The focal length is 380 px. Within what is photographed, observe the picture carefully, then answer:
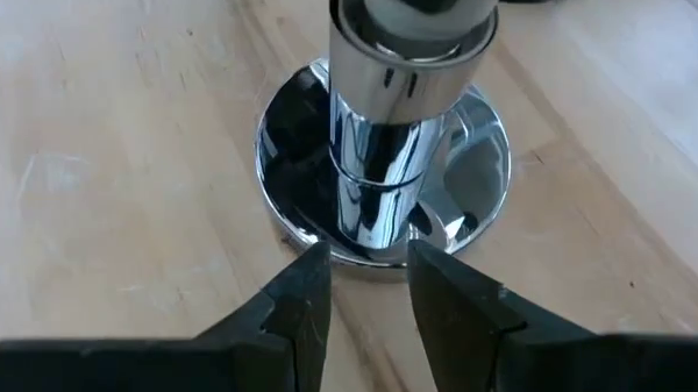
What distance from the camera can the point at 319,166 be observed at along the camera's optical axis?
0.471ft

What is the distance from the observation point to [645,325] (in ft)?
0.434

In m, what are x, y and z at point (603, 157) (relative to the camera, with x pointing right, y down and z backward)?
(0.105, -0.016, -0.161)

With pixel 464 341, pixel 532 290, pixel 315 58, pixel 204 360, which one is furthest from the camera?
pixel 315 58

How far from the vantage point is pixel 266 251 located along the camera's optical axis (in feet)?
0.463

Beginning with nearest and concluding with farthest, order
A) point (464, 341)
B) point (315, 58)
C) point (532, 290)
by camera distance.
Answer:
point (464, 341) < point (532, 290) < point (315, 58)

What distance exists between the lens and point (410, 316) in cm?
13.1

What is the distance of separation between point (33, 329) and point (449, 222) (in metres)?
0.150

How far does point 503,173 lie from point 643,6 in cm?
13.4

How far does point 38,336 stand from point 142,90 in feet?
0.348

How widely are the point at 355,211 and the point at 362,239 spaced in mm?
12

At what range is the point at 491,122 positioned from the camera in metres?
0.158

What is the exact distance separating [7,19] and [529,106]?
25.5 centimetres

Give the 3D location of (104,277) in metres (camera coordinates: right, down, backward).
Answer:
(-0.089, 0.029, -0.134)

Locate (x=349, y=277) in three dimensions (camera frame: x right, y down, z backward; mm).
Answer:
(0, 29, -137)

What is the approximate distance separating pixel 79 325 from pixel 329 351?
86mm

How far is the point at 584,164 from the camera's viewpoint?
0.521ft

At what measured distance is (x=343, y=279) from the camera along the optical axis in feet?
0.450

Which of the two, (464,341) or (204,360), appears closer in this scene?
(204,360)

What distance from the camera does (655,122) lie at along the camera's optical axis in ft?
0.555

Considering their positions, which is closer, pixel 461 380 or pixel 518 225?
pixel 461 380

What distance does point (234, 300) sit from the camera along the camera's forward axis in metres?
0.133

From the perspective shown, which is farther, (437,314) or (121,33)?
(121,33)
